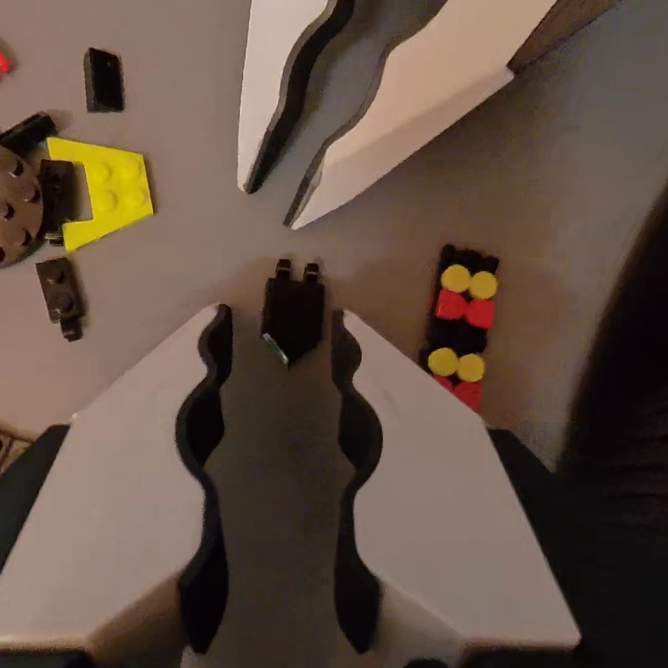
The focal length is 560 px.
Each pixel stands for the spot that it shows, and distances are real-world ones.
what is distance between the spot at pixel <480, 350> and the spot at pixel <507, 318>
1.8 centimetres
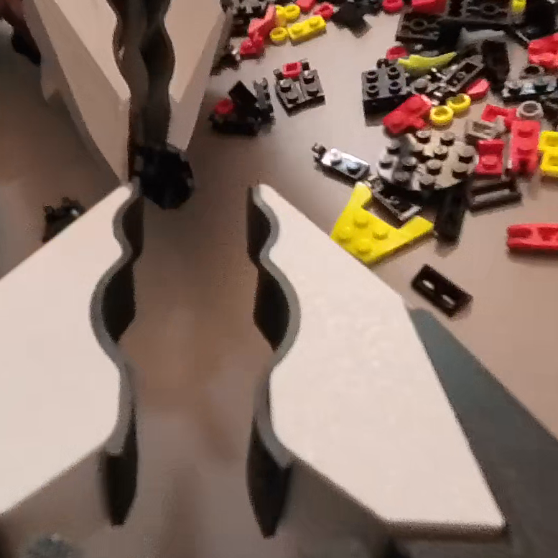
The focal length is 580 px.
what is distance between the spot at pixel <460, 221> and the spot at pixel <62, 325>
14.4 centimetres
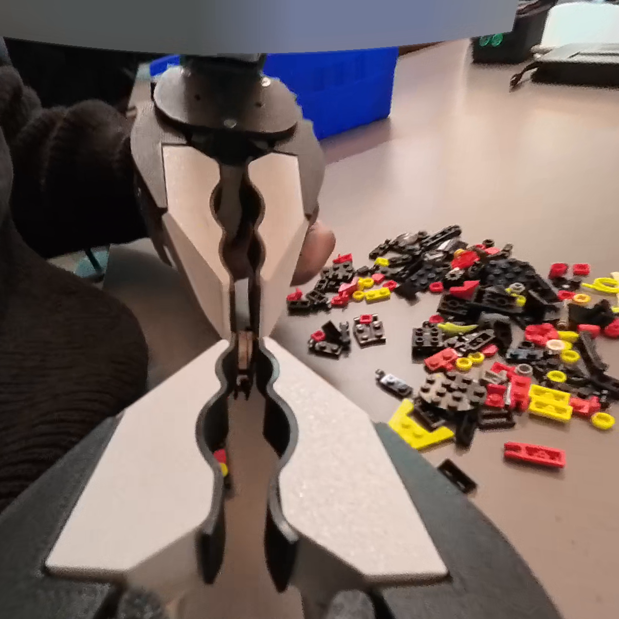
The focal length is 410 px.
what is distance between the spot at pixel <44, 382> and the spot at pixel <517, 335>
25.7 centimetres
